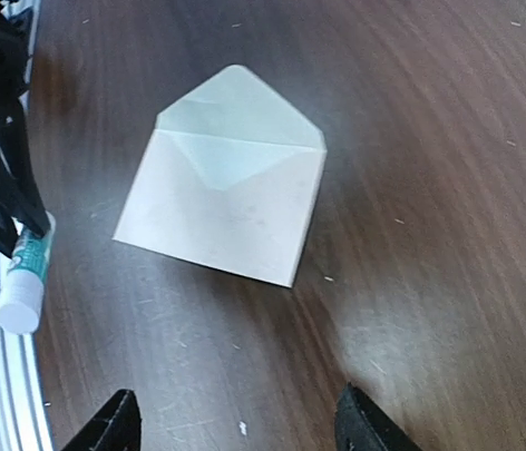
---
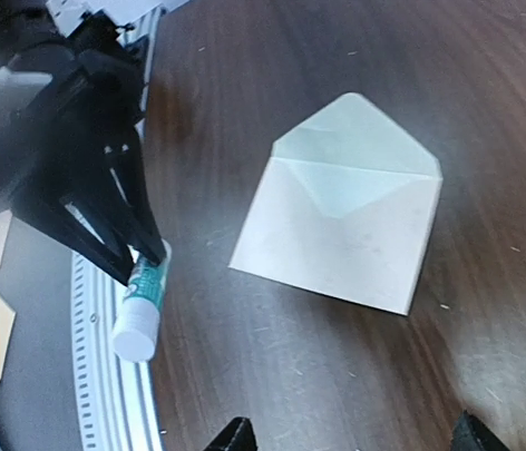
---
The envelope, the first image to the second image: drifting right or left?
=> right
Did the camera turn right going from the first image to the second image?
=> no
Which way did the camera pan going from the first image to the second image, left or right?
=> left
